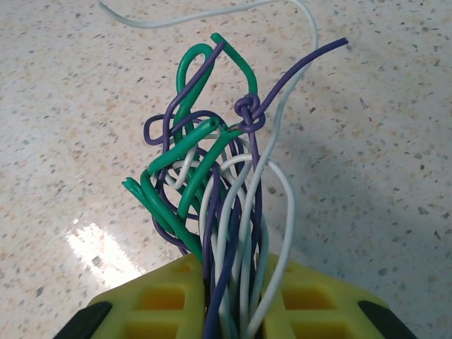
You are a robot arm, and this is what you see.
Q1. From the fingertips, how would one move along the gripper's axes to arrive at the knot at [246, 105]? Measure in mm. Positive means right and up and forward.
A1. [4, 49, 13]

